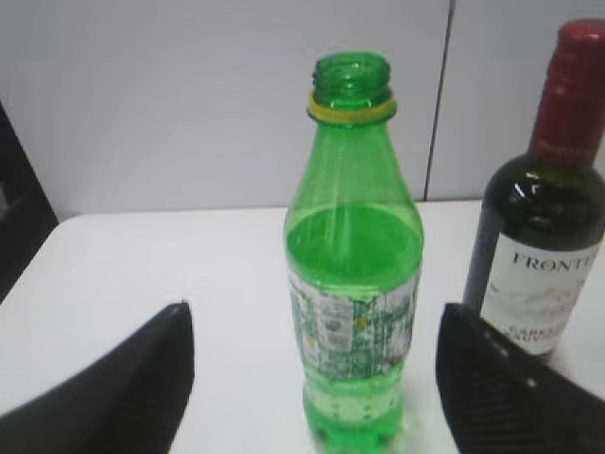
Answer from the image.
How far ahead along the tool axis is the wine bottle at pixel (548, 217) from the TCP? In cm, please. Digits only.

11.3

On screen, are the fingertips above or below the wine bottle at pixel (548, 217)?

below

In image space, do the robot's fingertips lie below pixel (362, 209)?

yes

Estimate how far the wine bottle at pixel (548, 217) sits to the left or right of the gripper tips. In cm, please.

11.6 to the right

